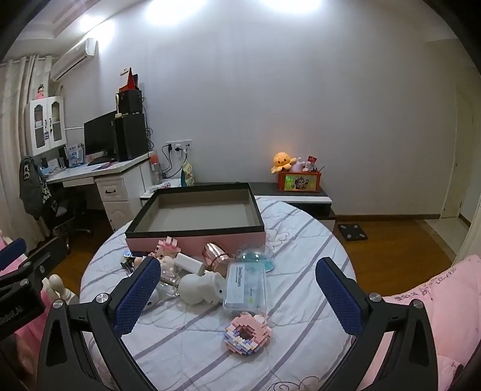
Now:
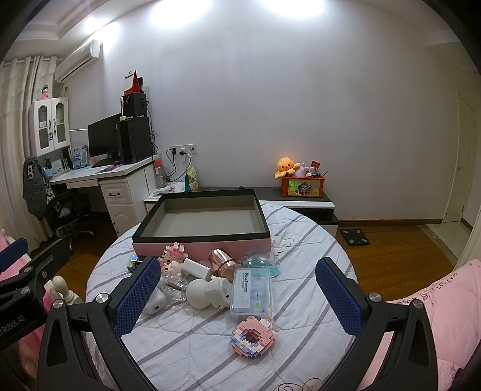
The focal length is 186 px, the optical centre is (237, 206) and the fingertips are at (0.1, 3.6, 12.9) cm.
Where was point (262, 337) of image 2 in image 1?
[256, 333]
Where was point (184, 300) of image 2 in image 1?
[176, 296]
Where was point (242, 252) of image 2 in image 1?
[236, 246]
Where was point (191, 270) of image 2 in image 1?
[184, 265]
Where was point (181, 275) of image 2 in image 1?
[174, 270]
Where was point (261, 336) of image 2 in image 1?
[255, 332]
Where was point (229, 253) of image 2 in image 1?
[223, 247]
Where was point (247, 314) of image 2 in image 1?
[241, 309]
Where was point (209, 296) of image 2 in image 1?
[202, 291]
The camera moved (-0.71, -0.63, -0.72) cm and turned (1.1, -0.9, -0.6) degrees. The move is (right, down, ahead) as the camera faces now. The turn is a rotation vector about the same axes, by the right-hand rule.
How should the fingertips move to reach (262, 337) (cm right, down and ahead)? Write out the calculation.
In image 1: (256, 333)
Lens distortion: too large to triangulate
Estimated depth ≈ 18.7 cm
Right of the camera ≈ 3.1 cm
Down from the camera ≈ 16.1 cm
Offset = (right, down, depth) − fingertips = (3.1, 16.1, 18.7) − (0.1, 3.6, 12.9) = (3.0, 12.5, 5.8) cm
Between the fingers? no
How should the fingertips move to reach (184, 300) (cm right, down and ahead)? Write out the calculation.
In image 1: (176, 296)
Lens distortion: too large to triangulate
Estimated depth ≈ 26.3 cm
Right of the camera ≈ -8.5 cm
Down from the camera ≈ 15.1 cm
Offset = (right, down, depth) − fingertips = (-8.5, 15.1, 26.3) − (0.1, 3.6, 12.9) = (-8.6, 11.5, 13.4) cm
Between the fingers? no
